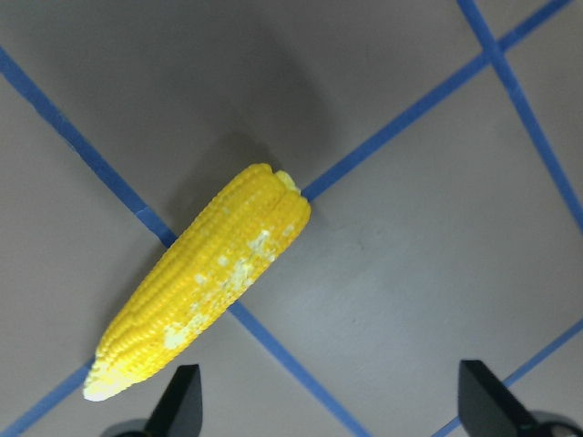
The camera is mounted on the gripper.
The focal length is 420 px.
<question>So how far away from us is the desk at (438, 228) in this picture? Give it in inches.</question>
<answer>~12in</answer>
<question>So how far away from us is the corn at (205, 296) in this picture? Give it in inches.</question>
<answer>~9in</answer>
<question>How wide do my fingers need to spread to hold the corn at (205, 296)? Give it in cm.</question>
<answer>~5cm</answer>
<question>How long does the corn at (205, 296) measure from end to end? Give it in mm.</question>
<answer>~183mm</answer>
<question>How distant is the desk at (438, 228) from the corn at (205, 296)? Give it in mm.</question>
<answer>~165mm</answer>
